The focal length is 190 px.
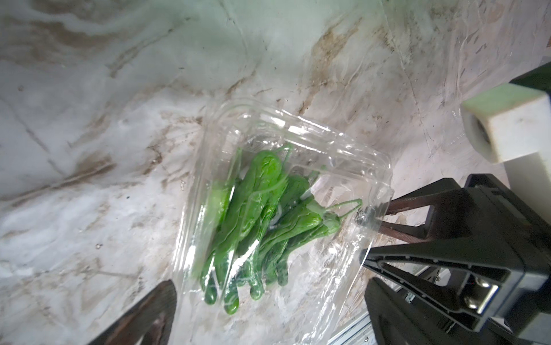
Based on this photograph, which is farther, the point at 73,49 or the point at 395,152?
the point at 395,152

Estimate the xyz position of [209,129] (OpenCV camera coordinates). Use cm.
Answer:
(-4.5, -3.2, 13.5)

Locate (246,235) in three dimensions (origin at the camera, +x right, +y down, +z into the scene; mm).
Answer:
(-19, 38, 136)

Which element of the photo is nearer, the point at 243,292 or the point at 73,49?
the point at 73,49

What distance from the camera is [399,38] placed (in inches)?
7.33

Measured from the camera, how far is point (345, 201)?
8.90 inches

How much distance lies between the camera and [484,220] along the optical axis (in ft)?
0.43

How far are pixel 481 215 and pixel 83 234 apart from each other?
0.27 m

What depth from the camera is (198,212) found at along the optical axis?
15.1cm

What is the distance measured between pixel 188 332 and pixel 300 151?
19.2 centimetres

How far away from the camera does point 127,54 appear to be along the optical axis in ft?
0.34

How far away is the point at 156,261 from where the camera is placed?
0.487 feet

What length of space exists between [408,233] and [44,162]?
27.3 centimetres

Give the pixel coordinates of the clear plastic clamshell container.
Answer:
(328, 141)

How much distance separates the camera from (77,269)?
0.13m

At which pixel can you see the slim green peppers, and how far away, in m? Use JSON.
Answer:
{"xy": [256, 208], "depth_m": 0.131}

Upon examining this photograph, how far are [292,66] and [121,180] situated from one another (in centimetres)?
14.0

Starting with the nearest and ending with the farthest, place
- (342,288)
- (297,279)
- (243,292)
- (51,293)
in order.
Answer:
(51,293) < (243,292) < (297,279) < (342,288)

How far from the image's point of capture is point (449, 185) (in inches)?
6.56
